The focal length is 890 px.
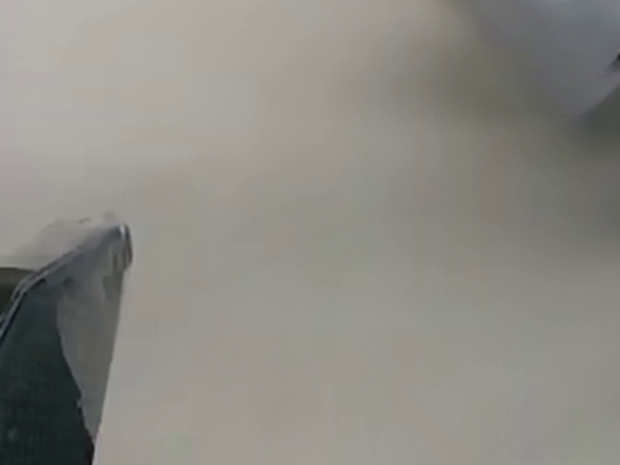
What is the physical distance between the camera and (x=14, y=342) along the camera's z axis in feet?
0.232

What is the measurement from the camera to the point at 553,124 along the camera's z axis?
9.53 inches

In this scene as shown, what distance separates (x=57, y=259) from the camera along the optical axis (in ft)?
0.277

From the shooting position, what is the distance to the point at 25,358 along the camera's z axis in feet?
0.237

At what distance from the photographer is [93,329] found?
8.9cm
